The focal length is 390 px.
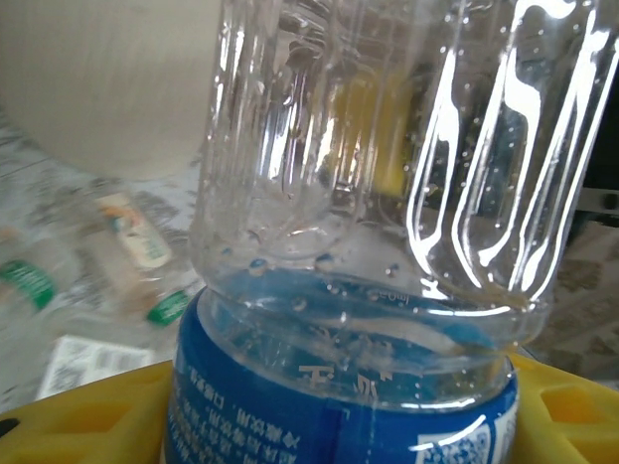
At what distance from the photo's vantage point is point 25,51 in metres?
0.320

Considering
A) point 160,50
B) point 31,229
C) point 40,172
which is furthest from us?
point 40,172

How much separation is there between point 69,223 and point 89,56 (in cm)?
15.1

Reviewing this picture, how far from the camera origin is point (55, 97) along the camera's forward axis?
0.334 metres

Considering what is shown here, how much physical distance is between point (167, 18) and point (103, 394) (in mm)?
279

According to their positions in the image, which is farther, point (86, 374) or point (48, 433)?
point (86, 374)

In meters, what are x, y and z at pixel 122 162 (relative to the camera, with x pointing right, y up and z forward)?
(-0.186, 0.069, 0.385)

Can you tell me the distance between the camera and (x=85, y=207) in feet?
1.239

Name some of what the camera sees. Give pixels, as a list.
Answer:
- blue label (371, 290)

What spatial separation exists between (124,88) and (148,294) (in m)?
0.181

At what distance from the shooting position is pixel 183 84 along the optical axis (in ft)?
1.057

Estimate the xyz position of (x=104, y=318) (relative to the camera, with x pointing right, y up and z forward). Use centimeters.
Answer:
(-17.2, -7.3, 32.6)

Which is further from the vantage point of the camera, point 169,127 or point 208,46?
point 169,127

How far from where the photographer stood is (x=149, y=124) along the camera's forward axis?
34.9 cm

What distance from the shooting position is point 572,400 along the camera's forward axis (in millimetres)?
68

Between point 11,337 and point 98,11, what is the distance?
9.57 inches

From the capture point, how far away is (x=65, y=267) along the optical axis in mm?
291

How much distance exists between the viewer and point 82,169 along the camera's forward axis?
0.394 meters
